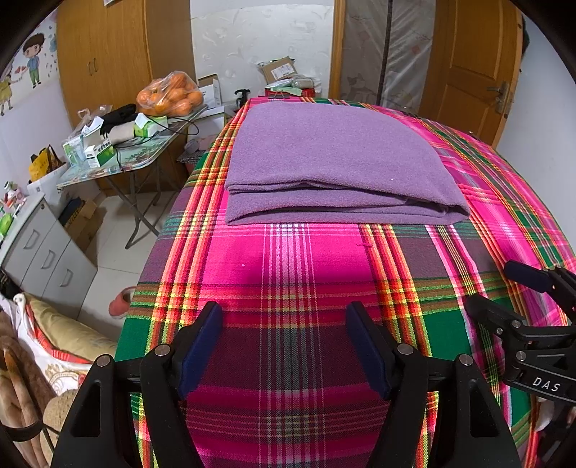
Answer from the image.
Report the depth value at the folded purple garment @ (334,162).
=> 15.9 cm
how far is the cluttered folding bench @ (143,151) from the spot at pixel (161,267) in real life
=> 64.2 cm
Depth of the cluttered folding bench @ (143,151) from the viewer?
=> 55.4 cm
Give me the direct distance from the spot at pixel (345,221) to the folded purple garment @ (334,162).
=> 4.7 cm
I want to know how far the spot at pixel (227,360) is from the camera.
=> 10.4 cm
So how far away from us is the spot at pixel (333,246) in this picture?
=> 15.3 cm
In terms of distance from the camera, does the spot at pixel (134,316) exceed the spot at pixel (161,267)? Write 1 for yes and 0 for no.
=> 0
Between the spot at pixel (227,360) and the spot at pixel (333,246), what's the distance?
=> 10.1 cm
